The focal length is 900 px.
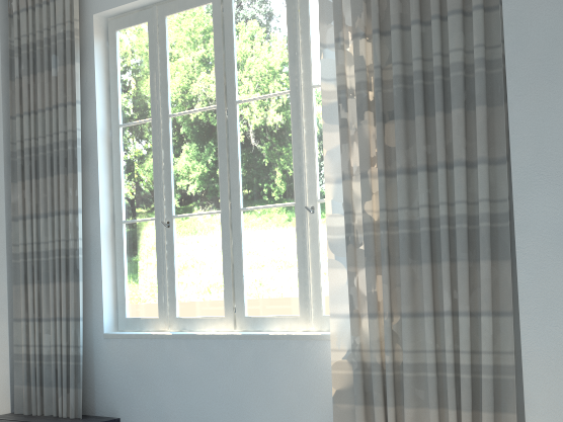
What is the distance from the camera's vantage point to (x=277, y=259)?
4.86 metres

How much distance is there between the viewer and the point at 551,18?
3715 mm

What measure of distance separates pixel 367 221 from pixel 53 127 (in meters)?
2.46

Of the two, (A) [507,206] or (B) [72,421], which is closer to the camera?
(A) [507,206]

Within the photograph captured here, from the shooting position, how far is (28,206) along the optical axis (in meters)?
5.89

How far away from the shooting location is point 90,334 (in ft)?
18.5

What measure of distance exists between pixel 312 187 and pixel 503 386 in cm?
148

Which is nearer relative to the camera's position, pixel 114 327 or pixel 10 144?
pixel 114 327

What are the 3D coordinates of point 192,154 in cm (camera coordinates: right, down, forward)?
(-52, -33, 528)

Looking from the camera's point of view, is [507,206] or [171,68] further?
[171,68]

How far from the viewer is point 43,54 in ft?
19.4

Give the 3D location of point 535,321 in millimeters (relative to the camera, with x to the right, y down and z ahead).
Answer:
(1059, 461, 3709)

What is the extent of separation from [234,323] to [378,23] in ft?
6.06

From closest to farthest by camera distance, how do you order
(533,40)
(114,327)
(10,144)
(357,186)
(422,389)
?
(533,40), (422,389), (357,186), (114,327), (10,144)

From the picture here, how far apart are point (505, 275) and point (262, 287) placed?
151 centimetres

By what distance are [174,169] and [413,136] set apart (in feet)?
5.62

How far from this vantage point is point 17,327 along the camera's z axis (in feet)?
19.4

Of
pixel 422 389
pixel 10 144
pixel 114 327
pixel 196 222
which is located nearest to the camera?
pixel 422 389

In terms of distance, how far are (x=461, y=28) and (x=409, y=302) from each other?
1.26 m

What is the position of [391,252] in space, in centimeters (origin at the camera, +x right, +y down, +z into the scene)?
(52, 20, 423)

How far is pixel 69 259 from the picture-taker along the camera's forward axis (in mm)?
5606

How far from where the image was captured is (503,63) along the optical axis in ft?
12.7

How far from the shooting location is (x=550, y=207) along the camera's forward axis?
369 cm
